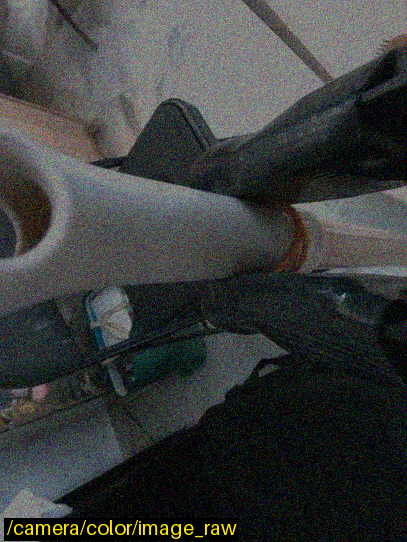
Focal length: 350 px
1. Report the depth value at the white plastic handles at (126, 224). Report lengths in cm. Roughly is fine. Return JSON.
{"result_cm": 6}
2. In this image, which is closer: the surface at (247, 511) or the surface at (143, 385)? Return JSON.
{"result": "surface at (247, 511)"}
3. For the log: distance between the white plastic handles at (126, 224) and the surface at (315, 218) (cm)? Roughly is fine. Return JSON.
{"result_cm": 7}
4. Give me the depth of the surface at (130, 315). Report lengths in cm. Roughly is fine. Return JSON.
{"result_cm": 104}
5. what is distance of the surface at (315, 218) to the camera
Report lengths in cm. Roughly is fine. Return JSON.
{"result_cm": 11}
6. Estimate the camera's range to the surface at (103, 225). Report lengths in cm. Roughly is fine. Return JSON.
{"result_cm": 6}
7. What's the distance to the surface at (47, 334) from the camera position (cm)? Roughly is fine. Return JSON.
{"result_cm": 59}
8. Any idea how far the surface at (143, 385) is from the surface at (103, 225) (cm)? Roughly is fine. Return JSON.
{"result_cm": 103}
